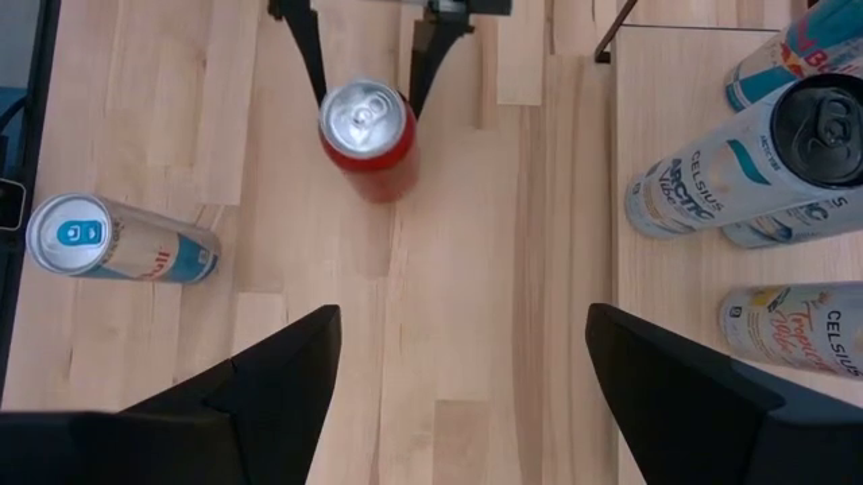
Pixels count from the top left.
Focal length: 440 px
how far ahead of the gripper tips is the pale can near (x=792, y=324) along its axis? In the pointing direction, the distance still to close between the jaws and the pale can near (x=792, y=324) is 135 millimeters.
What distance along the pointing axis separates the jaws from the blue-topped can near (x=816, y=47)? Counting only the direction the gripper points, the blue-topped can near (x=816, y=47) is ahead of the jaw tips by 201 millimeters.
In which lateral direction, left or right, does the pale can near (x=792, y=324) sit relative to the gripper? To center on the pale can near (x=792, y=324), the arm must translate right.
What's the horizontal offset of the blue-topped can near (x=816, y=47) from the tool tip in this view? Measured sideways from the fingers, the position of the blue-topped can near (x=816, y=47) is 231 millimeters to the right.
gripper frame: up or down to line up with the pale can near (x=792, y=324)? In the end effector's frame, the vertical direction toward the pale can near (x=792, y=324) is down.
